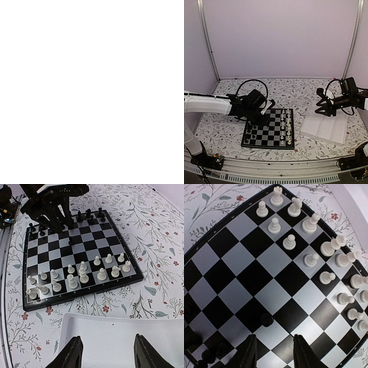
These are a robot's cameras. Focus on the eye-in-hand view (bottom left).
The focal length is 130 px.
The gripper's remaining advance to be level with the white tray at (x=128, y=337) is 0.100 m.
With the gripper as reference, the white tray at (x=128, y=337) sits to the right.
